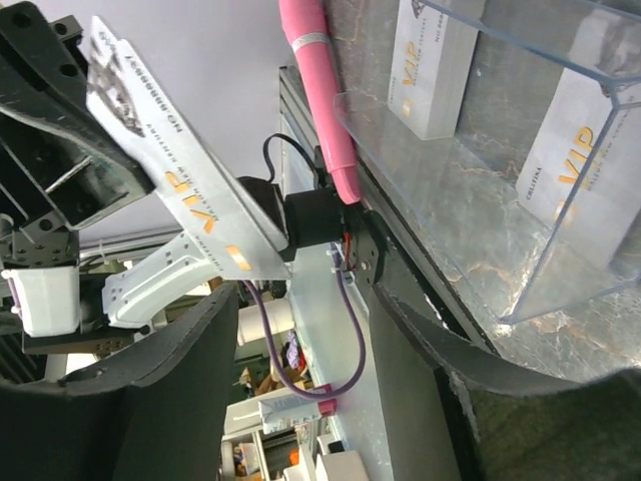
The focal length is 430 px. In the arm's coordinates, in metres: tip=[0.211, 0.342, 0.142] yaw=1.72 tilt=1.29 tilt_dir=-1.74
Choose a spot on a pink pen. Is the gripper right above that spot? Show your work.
Pink pen: at (335, 140)
Spot straight below the gripper: (606, 231)
Error right in the image ≈ -0.289 m
Error up in the image ≈ -0.061 m, ignoring height (the point only appears above the landing spot because of the viewpoint)
Image right, in the arm's axes = (cos(yaw), sin(yaw)) = (cos(1.72), sin(1.72)) = (-0.149, 0.989)
Image up, in the arm's axes = (-sin(yaw), cos(yaw)) = (-0.989, -0.149)
Move = error right * image right + error up * image up = -0.289 * (-0.149, 0.989) + (-0.061) * (-0.989, -0.149) = (0.103, -0.277) m
Goal = tip + move = (0.211, 0.342) + (0.103, -0.277) = (0.314, 0.065) m
Length of the move = sqrt(0.103^2 + (-0.277)^2) = 0.296 m
Lined up (within 0.02 m)? 0.296 >= 0.02, so no
